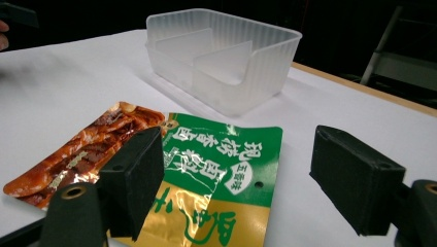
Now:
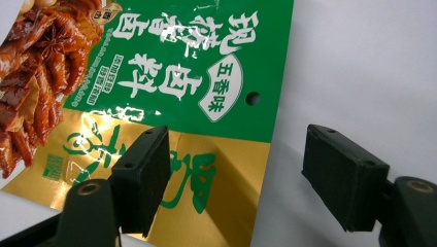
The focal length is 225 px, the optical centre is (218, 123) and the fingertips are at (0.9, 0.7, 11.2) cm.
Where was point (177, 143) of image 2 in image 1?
[208, 205]
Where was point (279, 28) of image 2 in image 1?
[274, 153]
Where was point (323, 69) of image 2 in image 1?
[296, 181]
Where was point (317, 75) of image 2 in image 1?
[293, 183]
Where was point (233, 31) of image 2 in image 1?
[247, 150]
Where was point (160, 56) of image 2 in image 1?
[202, 153]
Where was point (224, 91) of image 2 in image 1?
[241, 179]
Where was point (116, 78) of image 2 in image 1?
[172, 160]
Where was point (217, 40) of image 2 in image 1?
[237, 153]
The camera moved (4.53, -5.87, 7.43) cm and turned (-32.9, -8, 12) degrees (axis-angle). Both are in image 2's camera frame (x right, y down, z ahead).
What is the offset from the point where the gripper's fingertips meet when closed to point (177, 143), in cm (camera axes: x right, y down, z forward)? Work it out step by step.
Same point in image 1: (208, 205)
Lens distortion: small
Corrected for the turn = (208, 205) rotated by (32.9, 8, -12) degrees = (243, 69)
Disparity in y = 69 - 143 = -74 px
Pixels from centre = 69 - 123 = -54 px
Depth = (focal length * move down - pixels from centre * move ahead) / disparity = (225 * (-5.87) - (-54) * 7.43) / (-74) = (-1320.75 - (-401.22)) / (-74) = -919.53 / (-74) = 12.4 cm
Right of the camera = (x - centre x) * depth / focal length = (177 - 218) * 12.4 / 225 = -2.3 cm
Down from the camera = (y - centre y) * depth / focal length = (143 - 123) * 12.4 / 225 = 1.1 cm
Offset = (right, down, depth) - fingertips = (-2.3, 1.1, 12.4) - (0.9, 0.7, 11.2) = (-3.2, 0.4, 1.2) cm
Between the fingers? maybe
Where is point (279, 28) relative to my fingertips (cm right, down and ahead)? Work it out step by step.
Same point in image 1: (274, 153)
Lens distortion: small
Corrected for the turn = (274, 153) rotated by (32.9, 8, -12) degrees = (309, -4)
Disparity in y = -4 - 28 = -32 px
Pixels from centre = -4 - 123 = -127 px
Depth = (focal length * move down - pixels from centre * move ahead) / disparity = (225 * (-5.87) - (-127) * 7.43) / (-32) = (-1320.75 - (-943.61)) / (-32) = -377.14 / (-32) = 11.8 cm
Right of the camera = (x - centre x) * depth / focal length = (279 - 218) * 11.8 / 225 = 3.2 cm
Down from the camera = (y - centre y) * depth / focal length = (28 - 123) * 11.8 / 225 = -5.0 cm
Offset = (right, down, depth) - fingertips = (3.2, -5.0, 11.8) - (0.9, 0.7, 11.2) = (2.3, -5.7, 0.6) cm
Between the fingers? no
